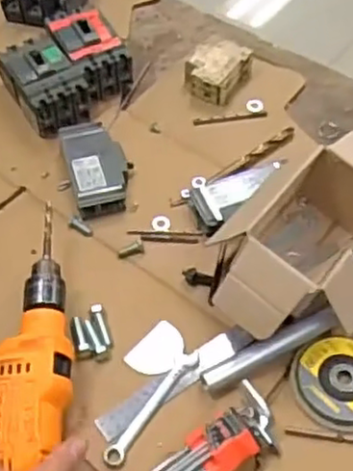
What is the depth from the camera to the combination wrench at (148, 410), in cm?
66.2
